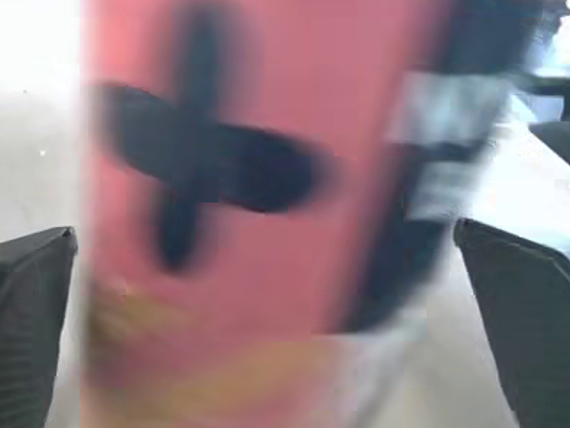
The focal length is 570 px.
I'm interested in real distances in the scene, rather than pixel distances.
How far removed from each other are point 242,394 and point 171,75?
0.044m

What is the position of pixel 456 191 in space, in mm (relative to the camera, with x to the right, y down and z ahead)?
(21, -3, 75)

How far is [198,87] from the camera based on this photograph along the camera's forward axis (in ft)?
0.206

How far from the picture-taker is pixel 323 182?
0.212ft

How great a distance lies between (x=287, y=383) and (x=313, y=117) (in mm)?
37

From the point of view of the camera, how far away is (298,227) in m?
0.065

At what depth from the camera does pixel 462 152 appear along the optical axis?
0.231 feet

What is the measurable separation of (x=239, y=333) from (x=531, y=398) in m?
0.040

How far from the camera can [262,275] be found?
0.068 meters

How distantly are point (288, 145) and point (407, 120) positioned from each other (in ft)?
0.044

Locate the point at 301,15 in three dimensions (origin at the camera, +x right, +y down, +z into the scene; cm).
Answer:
(0.2, -2.1, 6.0)

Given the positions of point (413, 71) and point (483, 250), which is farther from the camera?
point (483, 250)

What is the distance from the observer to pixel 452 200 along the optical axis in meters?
0.076

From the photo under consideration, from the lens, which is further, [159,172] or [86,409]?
[86,409]

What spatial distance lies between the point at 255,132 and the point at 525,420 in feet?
0.177

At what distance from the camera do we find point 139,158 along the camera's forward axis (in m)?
0.068

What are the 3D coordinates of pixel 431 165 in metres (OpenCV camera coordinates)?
(0.017, -0.006, 0.070)

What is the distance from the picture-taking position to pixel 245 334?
7.4 centimetres

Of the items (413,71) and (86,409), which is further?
(86,409)

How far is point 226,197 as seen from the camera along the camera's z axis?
0.223 feet

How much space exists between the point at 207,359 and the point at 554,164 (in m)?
0.236
